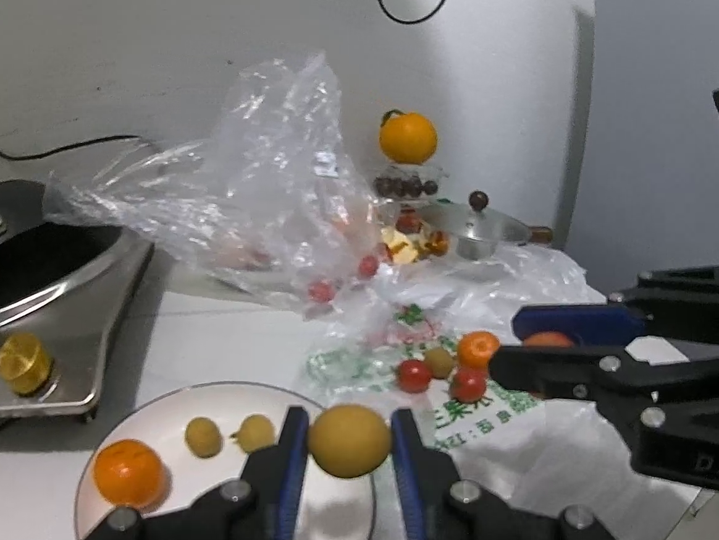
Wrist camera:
**Question:** Which direction should the induction cooker be pushed, toward the camera or away from the camera, so it ends up the same distance from the lens as the round yellow-brown fruit located at (347, 438)?
**Answer:** toward the camera

**Question:** If this photo were cropped to just its right half, would most of the induction cooker survive the crop?
**Answer:** no

**Question:** Turn the image a quarter turn counterclockwise. Which of the induction cooker or the round yellow-brown fruit located at (347, 438) would then be further right?
**Answer:** the round yellow-brown fruit

**Question:** Which direction, right or left, must x grow across the image so that the induction cooker gets a larger x than the round yellow-brown fruit located at (347, 438)?
**Answer:** left

**Question:** Measured horizontally, which side edge of the photo is a shorter distance from the large orange located at (127, 471): right or left?
**Answer:** left

**Question:** If you crop this photo from the bottom edge upward, is the large orange located at (127, 471) the last of the two to be cut away, compared with the induction cooker?
**Answer:** no

